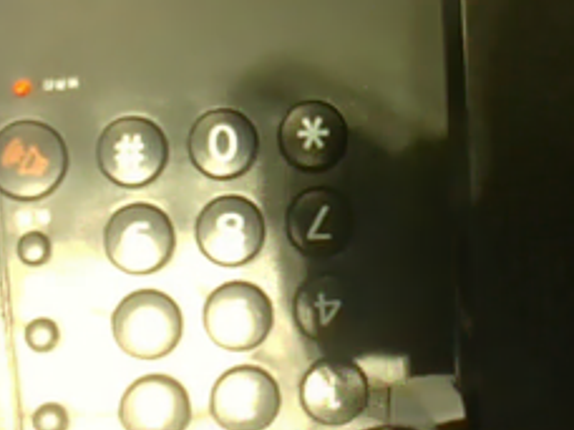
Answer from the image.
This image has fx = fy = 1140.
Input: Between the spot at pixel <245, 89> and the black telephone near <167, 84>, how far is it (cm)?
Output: 1.6
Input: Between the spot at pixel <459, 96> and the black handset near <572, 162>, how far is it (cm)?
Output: 2.1
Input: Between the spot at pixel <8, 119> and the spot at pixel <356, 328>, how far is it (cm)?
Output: 8.2
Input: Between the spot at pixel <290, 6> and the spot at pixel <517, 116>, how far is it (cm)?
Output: 7.1
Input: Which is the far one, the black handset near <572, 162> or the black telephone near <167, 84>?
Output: black telephone
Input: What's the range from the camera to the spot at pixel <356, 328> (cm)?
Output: 23.7
